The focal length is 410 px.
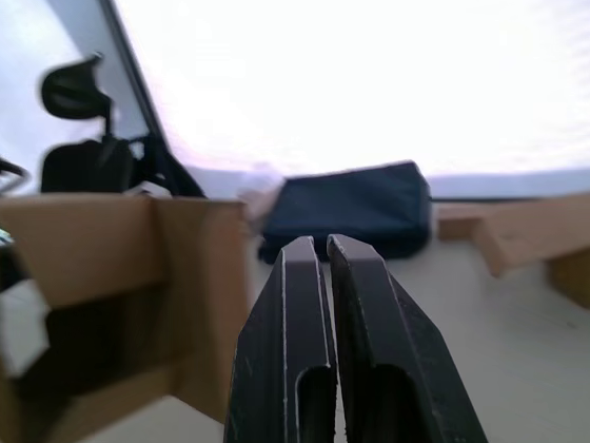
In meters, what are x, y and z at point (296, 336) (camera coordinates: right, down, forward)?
(0.000, 0.018, 0.063)

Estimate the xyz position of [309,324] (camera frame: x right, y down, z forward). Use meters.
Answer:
(0.002, 0.016, 0.066)

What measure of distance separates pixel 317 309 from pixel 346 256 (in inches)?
0.64

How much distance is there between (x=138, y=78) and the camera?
926mm

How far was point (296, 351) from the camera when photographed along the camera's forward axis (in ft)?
0.201

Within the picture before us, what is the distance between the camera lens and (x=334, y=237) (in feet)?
0.321

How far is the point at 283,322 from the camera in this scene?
66 millimetres

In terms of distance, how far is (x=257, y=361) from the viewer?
62 mm

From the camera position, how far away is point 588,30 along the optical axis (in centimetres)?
53.6

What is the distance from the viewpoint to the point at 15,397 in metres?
0.146

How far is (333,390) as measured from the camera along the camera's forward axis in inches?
2.49

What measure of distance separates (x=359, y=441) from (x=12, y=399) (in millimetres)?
136

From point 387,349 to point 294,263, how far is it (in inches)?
1.04

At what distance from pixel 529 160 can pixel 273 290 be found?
71.6 cm

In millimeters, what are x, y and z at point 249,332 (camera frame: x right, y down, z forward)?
(-7, 18, 67)

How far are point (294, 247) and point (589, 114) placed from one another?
2.226 feet

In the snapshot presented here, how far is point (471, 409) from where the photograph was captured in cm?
5.9
